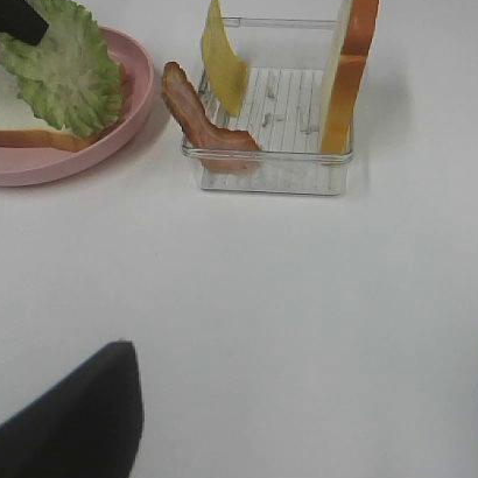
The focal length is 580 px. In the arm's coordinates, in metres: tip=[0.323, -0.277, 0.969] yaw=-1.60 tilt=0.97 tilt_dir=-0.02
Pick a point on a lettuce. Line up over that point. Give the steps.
Lettuce: pixel (68, 75)
Going straight down, the gripper lands: below the picture
Offset right in the picture ≈ -0.187 m
Offset up in the picture ≈ 0.333 m
Picture right, in the arm's axes = (cos(yaw), sin(yaw)) = (cos(-1.60), sin(-1.60)) = (-0.029, -1.000)
Picture up, in the arm's axes = (-sin(yaw), cos(yaw)) = (1.000, -0.029)
Move = offset right * picture right + offset up * picture up = -0.187 * (-0.029, -1.000) + 0.333 * (1.000, -0.029) = (0.338, 0.177) m
Goal = tip + move = (0.323, -0.277) + (0.338, 0.177) = (0.661, -0.100) m
Length of the move = sqrt(0.338^2 + 0.177^2) = 0.382 m
Lined up already (within 0.02 m)? 0.382 >= 0.02, so no
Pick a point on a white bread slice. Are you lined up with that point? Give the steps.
White bread slice: pixel (356, 21)
Going straight down, the gripper lands: below the picture
Offset right in the picture ≈ 0.041 m
Offset up in the picture ≈ 0.304 m
Picture right, in the arm's axes = (cos(yaw), sin(yaw)) = (cos(-1.60), sin(-1.60)) = (-0.029, -1.000)
Picture up, in the arm's axes = (-sin(yaw), cos(yaw)) = (1.000, -0.029)
Move = offset right * picture right + offset up * picture up = 0.041 * (-0.029, -1.000) + 0.304 * (1.000, -0.029) = (0.303, -0.050) m
Goal = tip + move = (0.323, -0.277) + (0.303, -0.050) = (0.626, -0.327) m
Length of the move = sqrt(0.303^2 + (-0.050)^2) = 0.307 m
Lined up (within 0.02 m)? 0.307 >= 0.02, so no
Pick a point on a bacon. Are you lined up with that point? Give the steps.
Bacon: pixel (184, 106)
Going straight down, the gripper lands: below the picture
Offset right in the picture ≈ -0.084 m
Offset up in the picture ≈ 0.281 m
Picture right, in the arm's axes = (cos(yaw), sin(yaw)) = (cos(-1.60), sin(-1.60)) = (-0.029, -1.000)
Picture up, in the arm's axes = (-sin(yaw), cos(yaw)) = (1.000, -0.029)
Move = offset right * picture right + offset up * picture up = -0.084 * (-0.029, -1.000) + 0.281 * (1.000, -0.029) = (0.283, 0.076) m
Goal = tip + move = (0.323, -0.277) + (0.283, 0.076) = (0.606, -0.201) m
Length of the move = sqrt(0.283^2 + 0.076^2) = 0.293 m
Lined up (within 0.02 m)? 0.293 >= 0.02, so no
